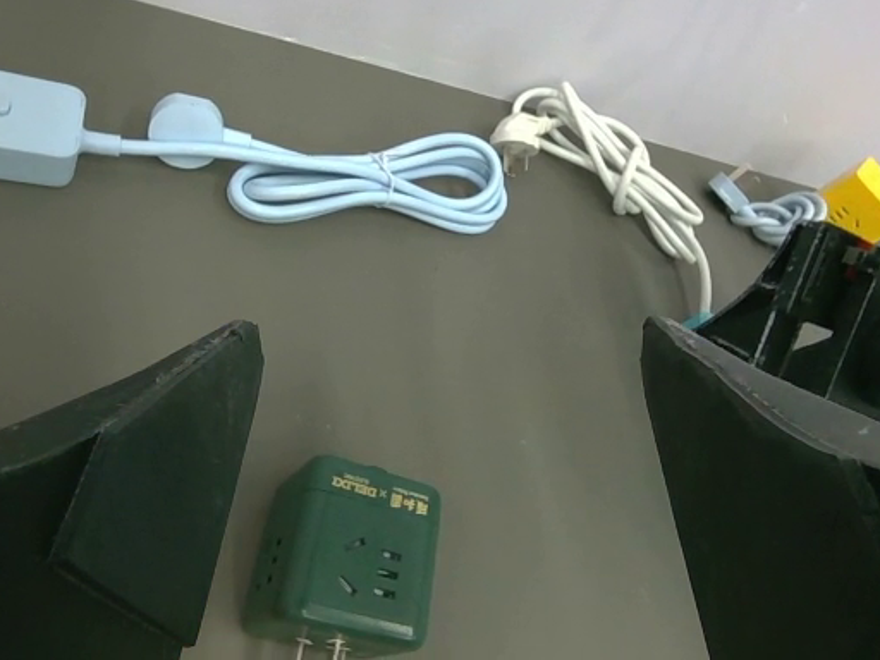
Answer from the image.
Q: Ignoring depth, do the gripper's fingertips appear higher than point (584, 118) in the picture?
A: No.
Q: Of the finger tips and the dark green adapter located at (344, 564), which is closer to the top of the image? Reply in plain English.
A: The finger tips are closer to the top edge than the dark green adapter located at (344, 564).
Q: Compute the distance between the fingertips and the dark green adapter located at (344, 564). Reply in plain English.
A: About 12.7 centimeters from the dark green adapter located at (344, 564).
